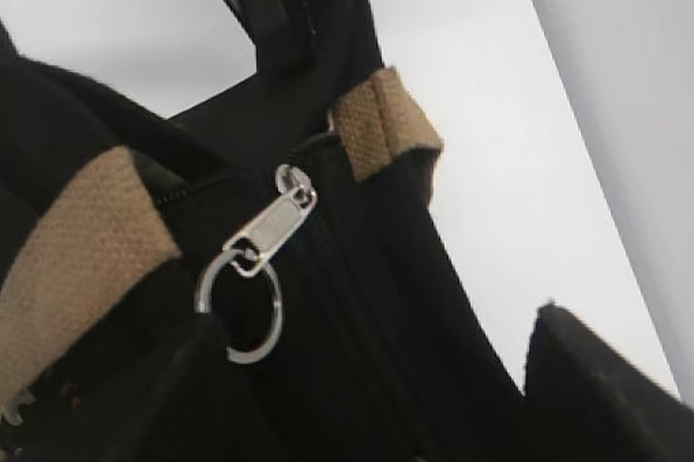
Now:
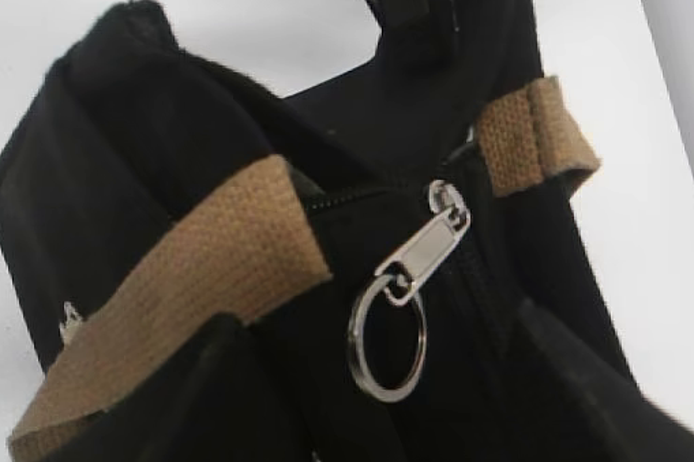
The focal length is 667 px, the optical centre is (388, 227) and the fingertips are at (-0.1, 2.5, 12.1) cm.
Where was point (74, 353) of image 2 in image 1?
out of view
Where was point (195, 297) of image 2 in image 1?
[63, 288]
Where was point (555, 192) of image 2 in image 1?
[403, 171]
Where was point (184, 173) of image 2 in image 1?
[41, 172]
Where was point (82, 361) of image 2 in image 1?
out of view
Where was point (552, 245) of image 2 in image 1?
[405, 219]
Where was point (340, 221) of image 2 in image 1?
[195, 206]
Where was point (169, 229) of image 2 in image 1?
[34, 226]
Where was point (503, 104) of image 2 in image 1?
[354, 95]
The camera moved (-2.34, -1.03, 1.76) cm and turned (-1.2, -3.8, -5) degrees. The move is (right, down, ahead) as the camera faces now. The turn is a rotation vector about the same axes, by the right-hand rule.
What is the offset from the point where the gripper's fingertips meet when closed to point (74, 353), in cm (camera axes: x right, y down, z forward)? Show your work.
Match in image 1: out of view, so can't triangulate
Estimated depth ≈ 17.8 cm
Right of the camera = (x - centre x) * depth / focal length = (74 - 388) * 17.8 / 667 = -8.4 cm
Down from the camera = (y - centre y) * depth / focal length = (353 - 227) * 17.8 / 667 = 3.4 cm
From the fingertips = (right, down, depth) - fingertips = (-8.4, 3.4, 17.8) - (-0.1, 2.5, 12.1) = (-8.3, 0.9, 5.7) cm
Between the fingers? no
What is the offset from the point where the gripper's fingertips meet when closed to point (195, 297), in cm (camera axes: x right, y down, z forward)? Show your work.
Match in image 1: (63, 288)
Lens distortion: small
With the camera's turn undone = (63, 288) rotated by (1.2, 3.8, 5) degrees = (113, 247)
Shift in x = 113 - 195 = -82 px
Pixels from centre = 113 - 388 = -275 px
Depth = (focal length * move right - pixels from centre * move ahead) / shift = (667 * (-2.34) - (-275) * 1.76) / (-82) = (-1560.78 - (-484)) / (-82) = -1076.78 / (-82) = 13.1 cm
Right of the camera = (x - centre x) * depth / focal length = (195 - 388) * 13.1 / 667 = -3.8 cm
Down from the camera = (y - centre y) * depth / focal length = (297 - 227) * 13.1 / 667 = 1.4 cm
From the fingertips = (right, down, depth) - fingertips = (-3.8, 1.4, 13.1) - (-0.1, 2.5, 12.1) = (-3.7, -1.1, 1.0) cm
Between the fingers? no
